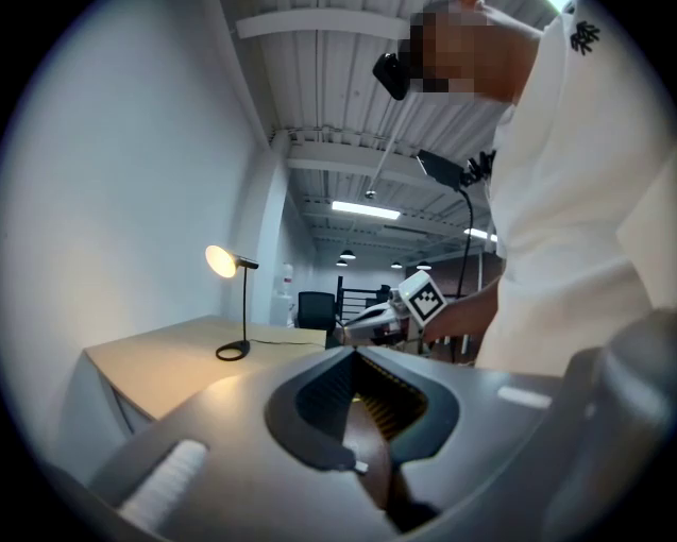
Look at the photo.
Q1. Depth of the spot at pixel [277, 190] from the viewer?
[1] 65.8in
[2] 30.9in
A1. [1] 65.8in

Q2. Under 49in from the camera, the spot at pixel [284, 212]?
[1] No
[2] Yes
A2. [1] No

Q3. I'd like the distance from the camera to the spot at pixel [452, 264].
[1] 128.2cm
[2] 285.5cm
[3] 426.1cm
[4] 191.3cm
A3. [3] 426.1cm

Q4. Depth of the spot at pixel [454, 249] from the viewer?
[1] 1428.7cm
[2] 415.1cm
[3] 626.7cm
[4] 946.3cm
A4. [2] 415.1cm

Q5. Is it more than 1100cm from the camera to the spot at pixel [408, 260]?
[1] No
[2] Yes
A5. [1] No

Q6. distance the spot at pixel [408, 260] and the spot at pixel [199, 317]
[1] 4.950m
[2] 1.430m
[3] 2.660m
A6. [1] 4.950m

